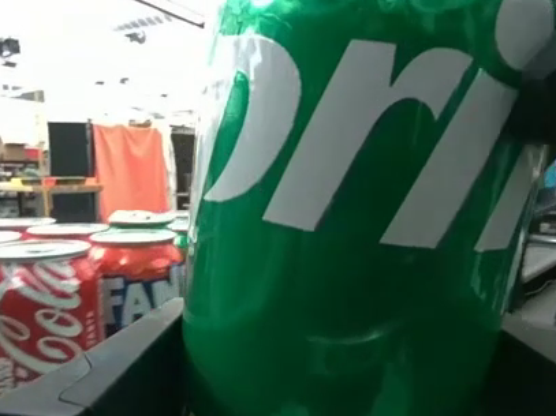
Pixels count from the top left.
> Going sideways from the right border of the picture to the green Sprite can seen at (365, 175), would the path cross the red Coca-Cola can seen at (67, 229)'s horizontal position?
no
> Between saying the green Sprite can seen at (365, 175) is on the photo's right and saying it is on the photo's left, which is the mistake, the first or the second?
the second
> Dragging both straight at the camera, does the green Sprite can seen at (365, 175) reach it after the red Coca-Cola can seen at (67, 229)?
no
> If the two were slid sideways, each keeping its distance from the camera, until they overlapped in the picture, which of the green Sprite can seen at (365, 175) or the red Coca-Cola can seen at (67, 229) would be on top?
the green Sprite can
